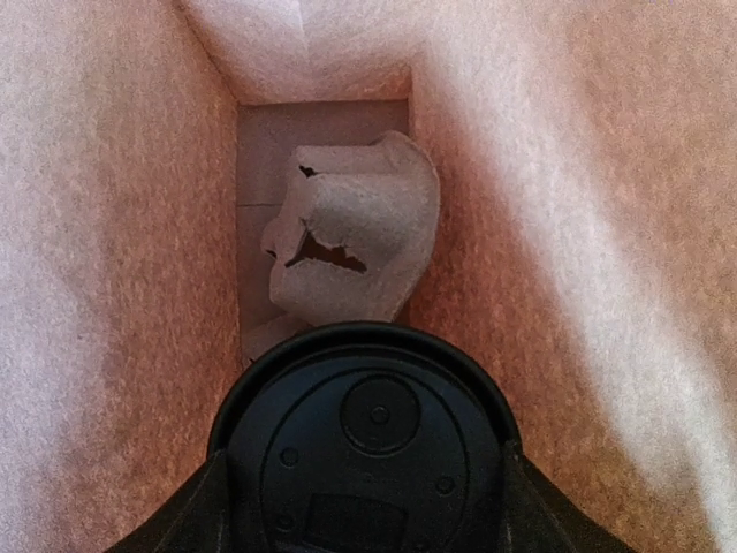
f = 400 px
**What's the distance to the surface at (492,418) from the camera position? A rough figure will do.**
Close to 4 inches.

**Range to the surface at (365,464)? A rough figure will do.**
That's 3 inches.

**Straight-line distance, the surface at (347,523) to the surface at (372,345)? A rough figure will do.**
The distance is about 2 inches.

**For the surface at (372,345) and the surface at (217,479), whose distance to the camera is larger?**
The surface at (372,345) is further away.

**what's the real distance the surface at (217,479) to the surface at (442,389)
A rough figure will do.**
Somewhere around 2 inches.

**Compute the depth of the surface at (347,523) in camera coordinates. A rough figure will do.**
That's 3 inches.

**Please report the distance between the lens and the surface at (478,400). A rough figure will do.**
About 4 inches.

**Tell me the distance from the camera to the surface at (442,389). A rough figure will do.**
It's roughly 4 inches from the lens.

